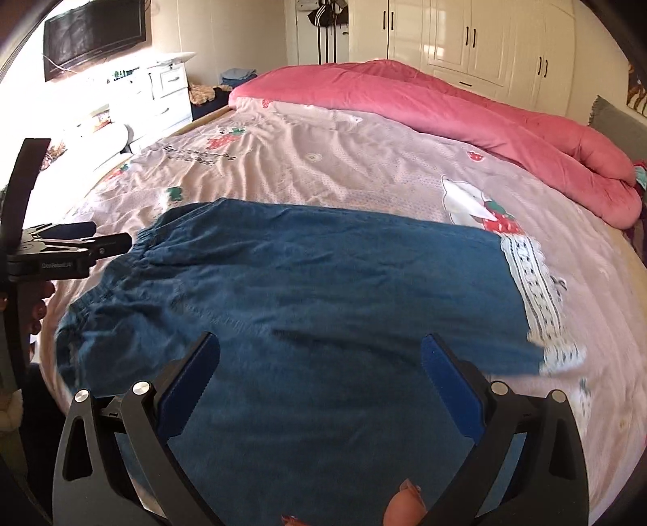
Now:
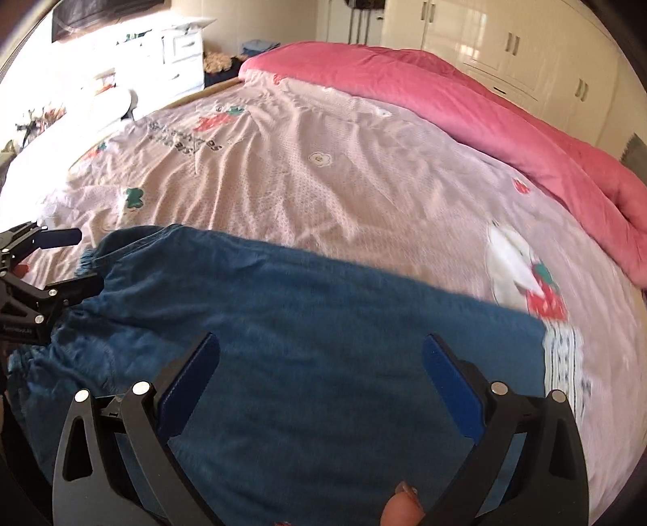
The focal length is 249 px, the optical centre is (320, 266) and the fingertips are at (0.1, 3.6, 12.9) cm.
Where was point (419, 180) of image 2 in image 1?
[387, 160]
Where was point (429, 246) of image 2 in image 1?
[398, 197]
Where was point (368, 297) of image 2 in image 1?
[359, 223]
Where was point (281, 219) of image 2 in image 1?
[293, 193]
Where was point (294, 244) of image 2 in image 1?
[305, 204]
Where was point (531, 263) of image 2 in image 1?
[484, 201]
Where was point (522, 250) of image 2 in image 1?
[474, 194]
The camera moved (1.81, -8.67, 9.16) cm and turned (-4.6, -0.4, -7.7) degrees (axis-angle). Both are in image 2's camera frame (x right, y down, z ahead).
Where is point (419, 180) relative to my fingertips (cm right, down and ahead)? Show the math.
In image 1: (387, 160)
Lens distortion: too large to triangulate
Depth by eye: about 28.8 cm
Right of the camera: about 12.7 cm
Down from the camera: about -11.1 cm
Offset = (right, down, depth) - fingertips = (12.7, -11.1, 28.8) - (0.1, 3.6, 12.9) = (12.6, -14.7, 15.9) cm
Would the fingertips close on that exact spot? no
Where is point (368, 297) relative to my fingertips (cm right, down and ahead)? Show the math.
In image 1: (359, 223)
Lens distortion: small
Without the rotation = (359, 223) rotated by (4.6, 0.4, 7.7) degrees = (368, 208)
Shift in y = 208 - 297 = -89 px
Pixels from centre = 208 - 266 = -58 px
Depth = (focal length * move down - pixels from centre * move ahead) / shift = (249 * (-8.67) - (-58) * 9.16) / (-89) = (-2158.83 - (-531.28)) / (-89) = -1627.55 / (-89) = 18.3 cm
Right of the camera = (x - centre x) * depth / focal length = (368 - 320) * 18.3 / 249 = 3.5 cm
Down from the camera = (y - centre y) * depth / focal length = (297 - 266) * 18.3 / 249 = 2.3 cm
Offset = (right, down, depth) - fingertips = (3.5, 2.3, 18.3) - (0.1, 3.6, 12.9) = (3.4, -1.3, 5.4) cm
Would the fingertips close on that exact spot? no
